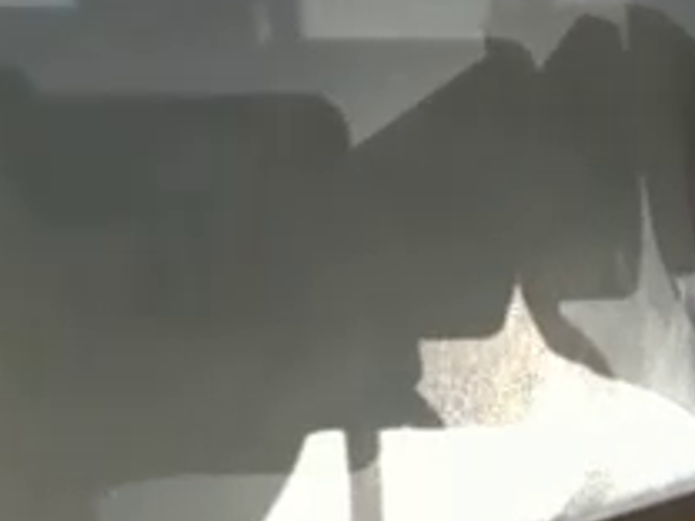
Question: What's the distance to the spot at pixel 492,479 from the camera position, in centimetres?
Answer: 16.4 cm

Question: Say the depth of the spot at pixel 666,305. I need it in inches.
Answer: 6.6 in

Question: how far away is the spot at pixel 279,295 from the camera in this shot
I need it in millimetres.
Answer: 155 mm

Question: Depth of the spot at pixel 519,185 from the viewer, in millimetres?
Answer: 159 mm

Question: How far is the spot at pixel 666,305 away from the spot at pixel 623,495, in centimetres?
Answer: 2.9 cm

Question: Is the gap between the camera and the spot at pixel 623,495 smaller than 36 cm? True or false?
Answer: true

